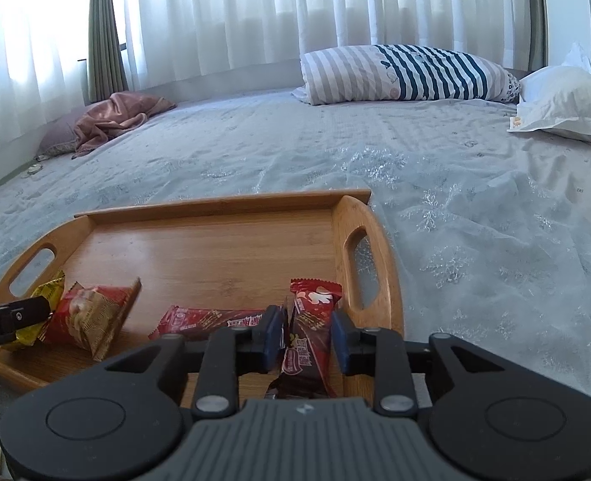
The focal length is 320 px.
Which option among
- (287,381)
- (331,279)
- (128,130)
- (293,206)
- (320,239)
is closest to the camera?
(287,381)

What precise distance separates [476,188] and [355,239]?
15.2 cm

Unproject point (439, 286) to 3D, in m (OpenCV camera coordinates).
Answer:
(0.102, 0.033, 0.207)

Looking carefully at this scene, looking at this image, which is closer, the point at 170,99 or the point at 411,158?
the point at 411,158

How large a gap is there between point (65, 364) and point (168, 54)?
1665 millimetres

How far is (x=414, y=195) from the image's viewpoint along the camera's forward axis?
31.6 centimetres

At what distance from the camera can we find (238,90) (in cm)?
145.4

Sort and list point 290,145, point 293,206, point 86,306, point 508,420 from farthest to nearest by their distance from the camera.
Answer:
1. point 290,145
2. point 293,206
3. point 86,306
4. point 508,420

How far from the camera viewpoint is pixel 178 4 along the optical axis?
119.8 centimetres

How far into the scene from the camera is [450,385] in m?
0.063

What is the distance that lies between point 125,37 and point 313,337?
1817 mm

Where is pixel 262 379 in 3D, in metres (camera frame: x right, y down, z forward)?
(-0.019, 0.078, 0.166)

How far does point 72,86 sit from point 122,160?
0.958 metres

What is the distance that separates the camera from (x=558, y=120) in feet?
1.718

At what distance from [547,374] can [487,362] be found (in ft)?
0.432

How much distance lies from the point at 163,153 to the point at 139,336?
544 millimetres

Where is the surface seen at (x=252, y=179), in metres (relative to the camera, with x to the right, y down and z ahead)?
(-0.058, -0.082, 0.420)

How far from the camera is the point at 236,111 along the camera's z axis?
993mm

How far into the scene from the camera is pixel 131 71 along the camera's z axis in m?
1.366

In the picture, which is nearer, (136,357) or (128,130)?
(136,357)

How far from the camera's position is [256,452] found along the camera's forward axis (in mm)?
44

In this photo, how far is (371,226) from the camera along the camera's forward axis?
23.3 cm

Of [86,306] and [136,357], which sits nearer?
[136,357]
